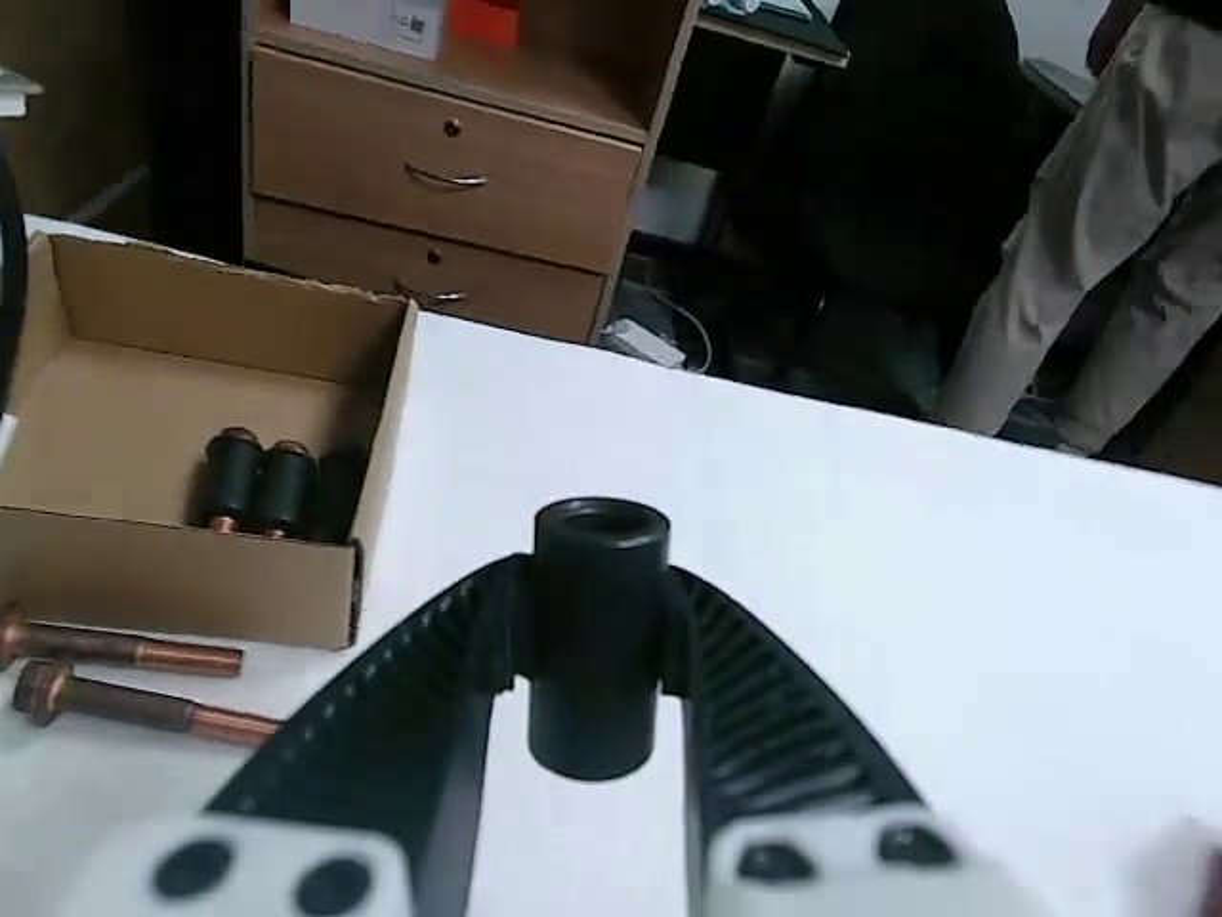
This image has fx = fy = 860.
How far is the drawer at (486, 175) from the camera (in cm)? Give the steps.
True span ≈ 40.3 cm
Opposite edges: (252, 119), (627, 210)
Span in pixels = √((627 - 252)² + (210 - 119)²) = 386 px
Depth = focal length × true span / span in pixels = 860 × 40.3 / 386 = 89.8 cm
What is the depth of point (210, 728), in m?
0.251
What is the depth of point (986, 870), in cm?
7.5
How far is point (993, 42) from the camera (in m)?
1.296
